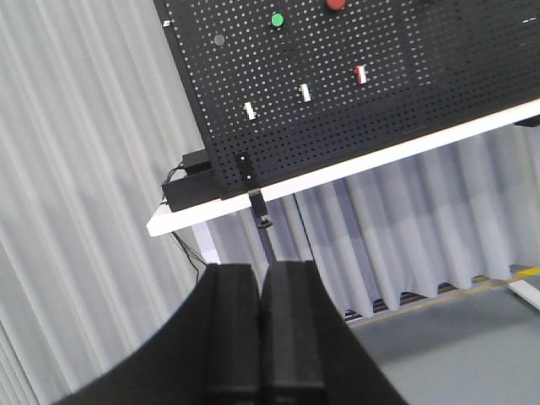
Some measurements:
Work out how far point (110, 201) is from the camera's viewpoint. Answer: 1.61 metres.
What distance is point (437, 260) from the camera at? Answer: 1.75 metres.
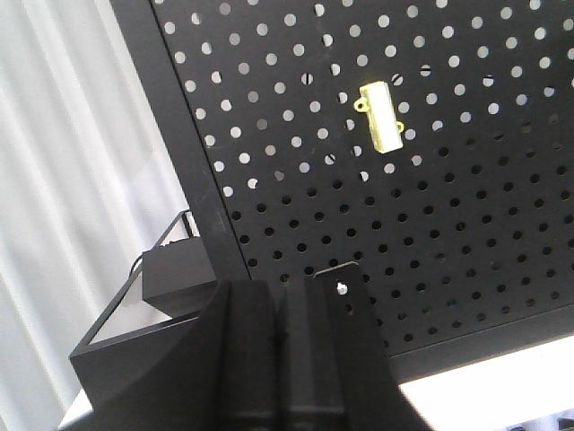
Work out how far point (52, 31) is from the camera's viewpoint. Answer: 0.87 metres.
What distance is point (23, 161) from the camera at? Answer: 0.93 metres.
